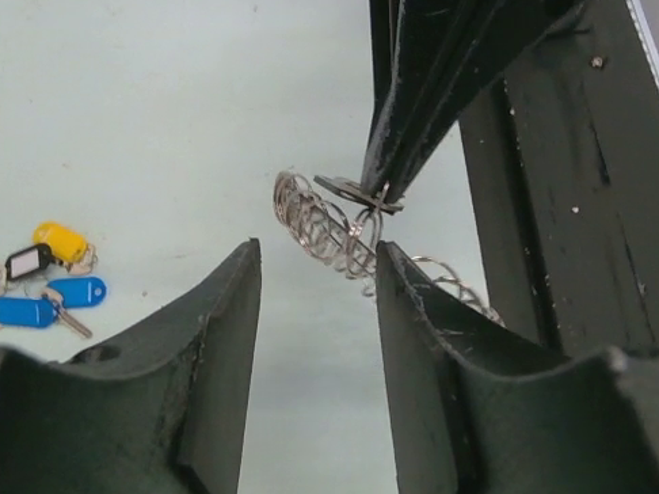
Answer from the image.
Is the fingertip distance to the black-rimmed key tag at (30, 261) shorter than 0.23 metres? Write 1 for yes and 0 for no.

0

